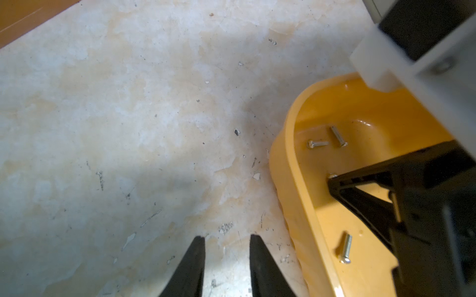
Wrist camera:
Check whether the screw at column 344, row 259 lies right of the TCP. Reply YES or NO. YES.
Quick one: depth of the screw at column 344, row 259? In centimetres, please. Round it. Use a full sentence. The depth at the screw at column 344, row 259 is 15 cm.
